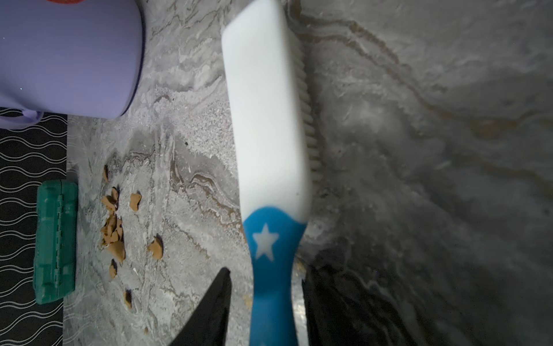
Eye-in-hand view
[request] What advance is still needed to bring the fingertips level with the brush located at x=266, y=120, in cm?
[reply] 2 cm.
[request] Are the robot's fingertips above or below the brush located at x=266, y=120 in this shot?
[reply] Below.
